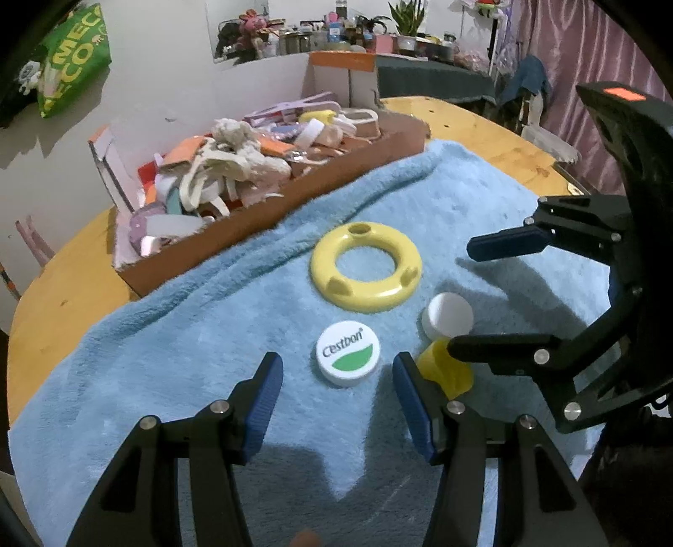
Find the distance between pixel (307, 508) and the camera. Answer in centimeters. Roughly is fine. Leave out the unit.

9

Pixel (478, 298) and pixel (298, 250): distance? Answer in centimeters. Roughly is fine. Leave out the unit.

12

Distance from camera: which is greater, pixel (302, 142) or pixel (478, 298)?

pixel (302, 142)

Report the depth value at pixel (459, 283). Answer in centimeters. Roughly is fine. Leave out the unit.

16

